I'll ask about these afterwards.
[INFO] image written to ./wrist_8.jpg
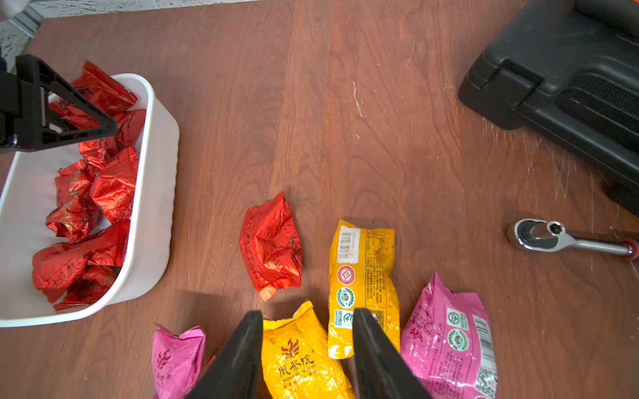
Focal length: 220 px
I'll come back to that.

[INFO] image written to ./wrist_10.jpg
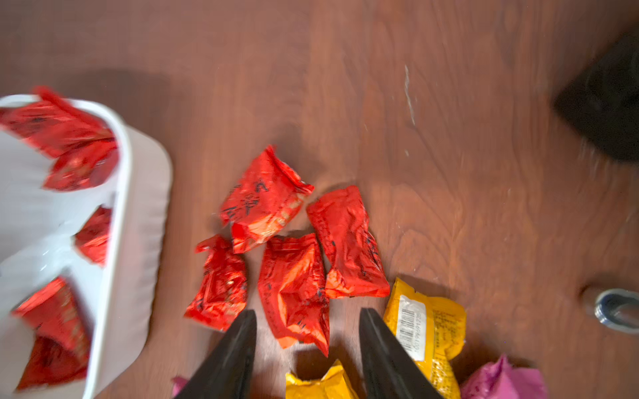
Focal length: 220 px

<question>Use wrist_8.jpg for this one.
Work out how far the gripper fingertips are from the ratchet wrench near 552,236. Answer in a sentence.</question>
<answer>The gap is 8.2 inches.</answer>
